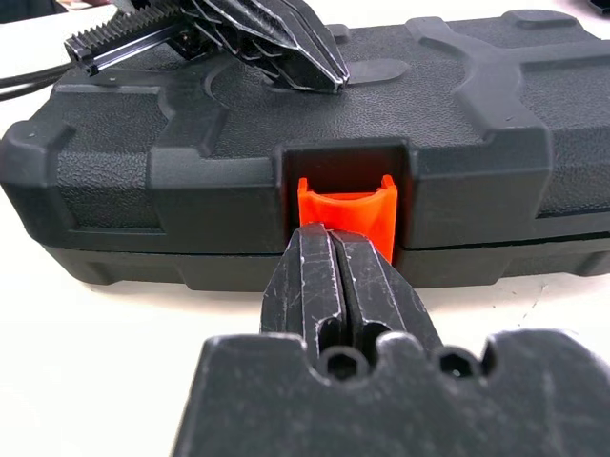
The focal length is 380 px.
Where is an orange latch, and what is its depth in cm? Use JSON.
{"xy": [363, 213], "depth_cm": 10.0}
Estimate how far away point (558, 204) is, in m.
0.115
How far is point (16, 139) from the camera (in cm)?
11.9
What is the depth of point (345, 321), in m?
0.064
